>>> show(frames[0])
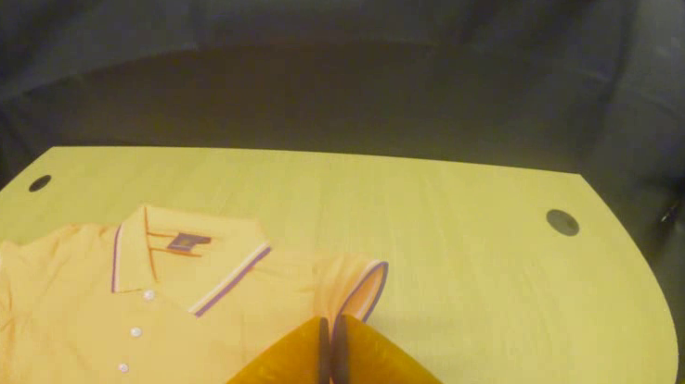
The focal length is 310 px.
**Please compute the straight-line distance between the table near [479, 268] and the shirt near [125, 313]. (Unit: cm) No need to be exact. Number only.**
33

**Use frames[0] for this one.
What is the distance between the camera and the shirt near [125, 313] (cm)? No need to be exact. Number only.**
18

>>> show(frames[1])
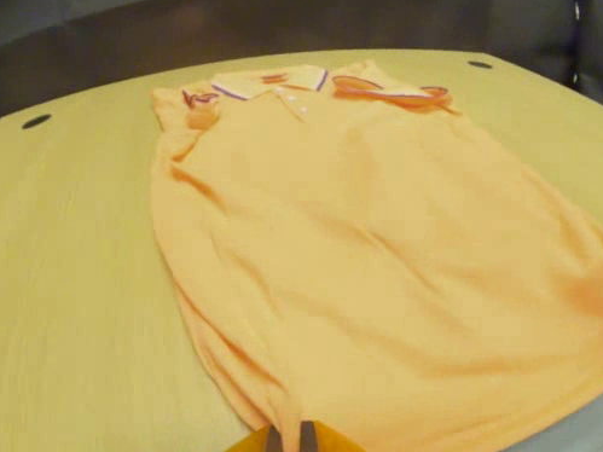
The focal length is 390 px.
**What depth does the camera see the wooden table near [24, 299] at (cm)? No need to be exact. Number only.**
22

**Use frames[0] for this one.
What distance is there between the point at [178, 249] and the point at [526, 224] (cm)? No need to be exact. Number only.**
39

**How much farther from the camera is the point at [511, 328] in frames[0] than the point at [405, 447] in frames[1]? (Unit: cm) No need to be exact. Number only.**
6

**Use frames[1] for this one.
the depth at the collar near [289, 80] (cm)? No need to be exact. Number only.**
54

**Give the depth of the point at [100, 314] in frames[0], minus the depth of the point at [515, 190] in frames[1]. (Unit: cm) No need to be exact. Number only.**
-11

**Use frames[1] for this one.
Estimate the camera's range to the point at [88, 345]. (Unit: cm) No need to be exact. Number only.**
19

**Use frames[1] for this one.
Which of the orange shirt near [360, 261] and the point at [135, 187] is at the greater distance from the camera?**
point at [135, 187]

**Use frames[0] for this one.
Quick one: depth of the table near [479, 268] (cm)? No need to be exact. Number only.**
26

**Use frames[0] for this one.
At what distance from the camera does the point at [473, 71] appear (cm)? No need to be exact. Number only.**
34

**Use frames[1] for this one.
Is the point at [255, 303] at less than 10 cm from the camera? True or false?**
False.

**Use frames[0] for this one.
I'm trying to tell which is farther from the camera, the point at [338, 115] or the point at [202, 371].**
point at [338, 115]

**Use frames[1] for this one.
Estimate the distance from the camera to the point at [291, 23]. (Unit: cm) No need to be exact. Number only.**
73

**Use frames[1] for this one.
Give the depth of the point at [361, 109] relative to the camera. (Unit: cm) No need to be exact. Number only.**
44

